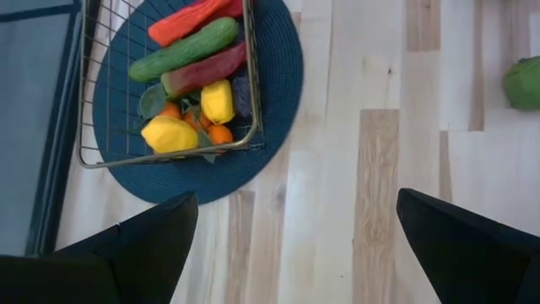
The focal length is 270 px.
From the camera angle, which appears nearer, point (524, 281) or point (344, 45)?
point (524, 281)

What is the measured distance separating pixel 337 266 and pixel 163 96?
0.31 meters

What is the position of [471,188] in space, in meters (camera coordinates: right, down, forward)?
(0.219, 0.037, 0.298)

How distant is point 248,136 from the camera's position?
0.25 m

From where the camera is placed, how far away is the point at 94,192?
46.0 centimetres

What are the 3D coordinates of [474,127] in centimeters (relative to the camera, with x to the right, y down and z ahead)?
(22.9, -3.1, 30.6)

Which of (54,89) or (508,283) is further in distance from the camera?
(54,89)

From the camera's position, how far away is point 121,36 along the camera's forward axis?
19.34 inches

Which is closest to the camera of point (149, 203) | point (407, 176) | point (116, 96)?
point (407, 176)

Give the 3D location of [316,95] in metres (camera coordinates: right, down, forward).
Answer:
(0.060, -0.079, 0.369)

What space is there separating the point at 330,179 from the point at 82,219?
0.42 metres

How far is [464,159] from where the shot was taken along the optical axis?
0.999 feet

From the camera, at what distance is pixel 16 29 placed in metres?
0.56

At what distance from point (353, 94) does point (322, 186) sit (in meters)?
0.12

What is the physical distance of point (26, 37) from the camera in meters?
0.55

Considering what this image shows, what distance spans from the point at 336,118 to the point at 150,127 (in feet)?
0.77

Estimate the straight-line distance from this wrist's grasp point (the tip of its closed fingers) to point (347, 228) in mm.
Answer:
246

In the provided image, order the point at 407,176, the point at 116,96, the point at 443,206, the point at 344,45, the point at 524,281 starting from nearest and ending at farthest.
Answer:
the point at 524,281, the point at 443,206, the point at 407,176, the point at 344,45, the point at 116,96

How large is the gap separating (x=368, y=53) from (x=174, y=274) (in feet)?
1.16

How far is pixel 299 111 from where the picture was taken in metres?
0.37

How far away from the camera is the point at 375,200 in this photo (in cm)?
32.6

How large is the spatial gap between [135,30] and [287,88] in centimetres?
31.5

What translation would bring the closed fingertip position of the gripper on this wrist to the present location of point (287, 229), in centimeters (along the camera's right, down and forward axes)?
(0.9, 7.7, 24.3)

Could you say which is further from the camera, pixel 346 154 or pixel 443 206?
pixel 346 154

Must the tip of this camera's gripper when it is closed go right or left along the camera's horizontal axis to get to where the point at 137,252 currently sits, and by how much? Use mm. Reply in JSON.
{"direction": "left", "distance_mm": 44}

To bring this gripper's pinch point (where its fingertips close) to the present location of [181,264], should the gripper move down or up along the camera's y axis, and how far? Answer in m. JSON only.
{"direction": "down", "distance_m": 0.019}

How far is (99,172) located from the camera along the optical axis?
1.521 feet
